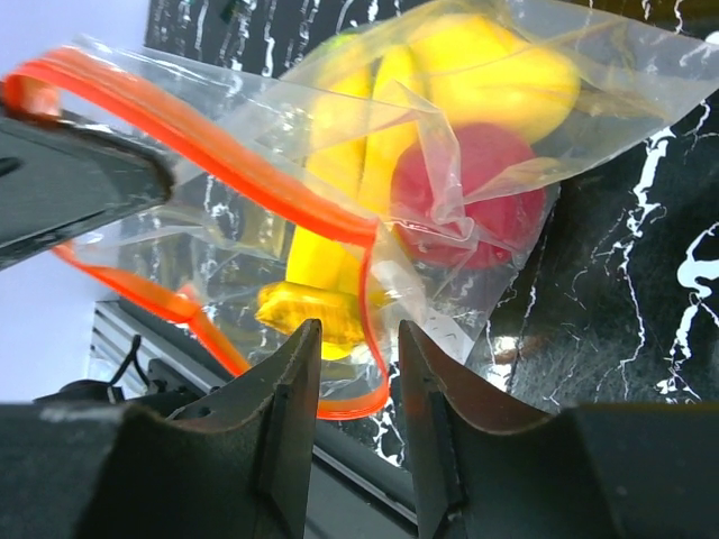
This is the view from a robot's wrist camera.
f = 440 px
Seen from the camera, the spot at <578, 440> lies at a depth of 3.3 cm.
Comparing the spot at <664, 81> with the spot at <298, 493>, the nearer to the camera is the spot at <298, 493>.
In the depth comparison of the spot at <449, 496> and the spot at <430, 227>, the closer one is the spot at <449, 496>.
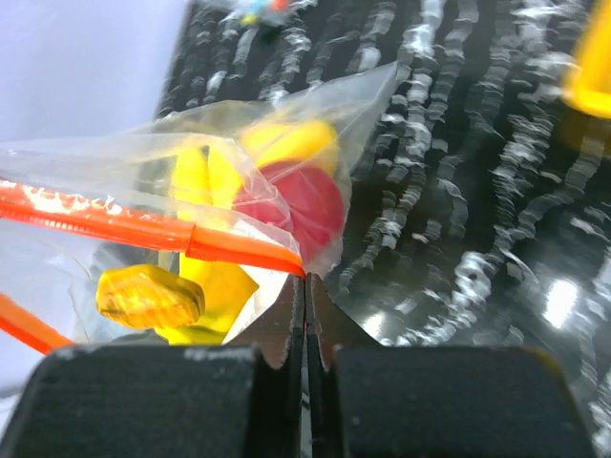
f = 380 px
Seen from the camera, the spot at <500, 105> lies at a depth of 34.8 cm.
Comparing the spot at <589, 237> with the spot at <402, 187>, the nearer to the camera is the spot at <589, 237>.
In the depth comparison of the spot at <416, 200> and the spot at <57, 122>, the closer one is the spot at <416, 200>.
